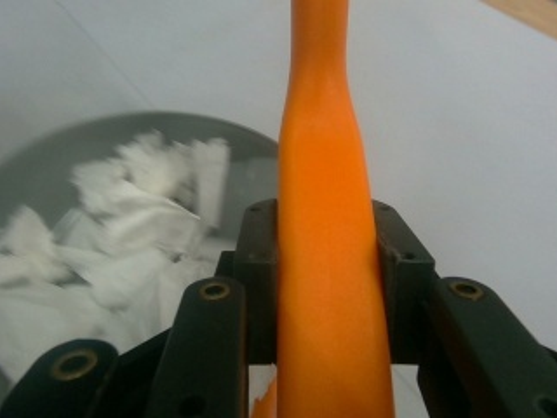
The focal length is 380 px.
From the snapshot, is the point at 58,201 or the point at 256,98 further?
the point at 256,98

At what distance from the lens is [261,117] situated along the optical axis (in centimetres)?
25.2

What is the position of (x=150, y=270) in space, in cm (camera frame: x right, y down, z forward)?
(-6.5, 3.1, 19.3)

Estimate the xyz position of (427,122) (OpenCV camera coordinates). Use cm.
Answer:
(10.0, -5.8, 25.3)

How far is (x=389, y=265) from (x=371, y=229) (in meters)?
0.01

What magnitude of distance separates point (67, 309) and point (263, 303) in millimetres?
144

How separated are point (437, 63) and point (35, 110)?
287 millimetres

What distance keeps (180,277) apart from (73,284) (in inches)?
2.09

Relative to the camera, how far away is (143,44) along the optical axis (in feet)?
0.94

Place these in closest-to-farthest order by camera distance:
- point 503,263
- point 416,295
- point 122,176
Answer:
point 416,295, point 503,263, point 122,176

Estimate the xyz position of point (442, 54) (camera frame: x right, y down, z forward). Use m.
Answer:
(0.128, -0.120, 0.291)

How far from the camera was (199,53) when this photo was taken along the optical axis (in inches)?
11.18

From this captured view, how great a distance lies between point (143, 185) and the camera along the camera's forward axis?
22.1cm

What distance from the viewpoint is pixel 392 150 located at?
0.24 m

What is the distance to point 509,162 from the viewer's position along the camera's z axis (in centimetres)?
23.7

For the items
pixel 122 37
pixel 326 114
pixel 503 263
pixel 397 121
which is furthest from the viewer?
pixel 122 37

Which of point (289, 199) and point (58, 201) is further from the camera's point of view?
point (58, 201)

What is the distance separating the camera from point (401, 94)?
267 mm

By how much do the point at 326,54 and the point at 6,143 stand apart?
0.22 m

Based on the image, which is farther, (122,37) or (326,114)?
(122,37)

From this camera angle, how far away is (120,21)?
0.30m

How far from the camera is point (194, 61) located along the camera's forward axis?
0.28 metres

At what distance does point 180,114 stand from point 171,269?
0.11 meters
